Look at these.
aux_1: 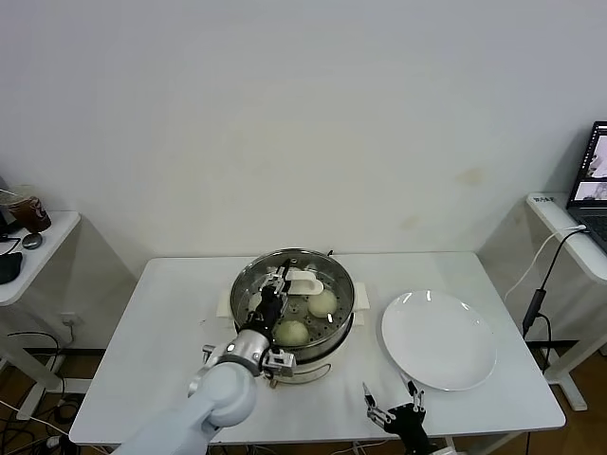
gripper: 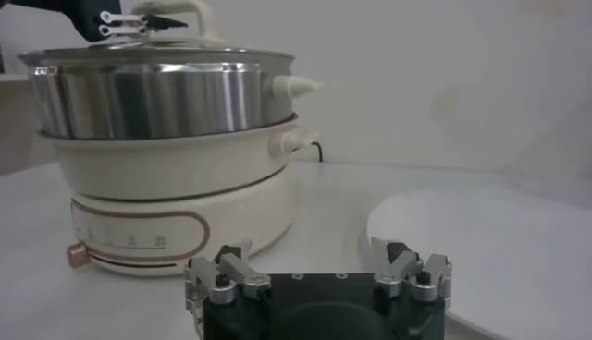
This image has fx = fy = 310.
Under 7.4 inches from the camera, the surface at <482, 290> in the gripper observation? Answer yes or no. No.
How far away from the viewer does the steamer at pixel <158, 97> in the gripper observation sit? ~10.4 inches.
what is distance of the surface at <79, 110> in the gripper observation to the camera ~10.5 inches.
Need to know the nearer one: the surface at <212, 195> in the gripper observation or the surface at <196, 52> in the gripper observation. The surface at <196, 52> in the gripper observation.
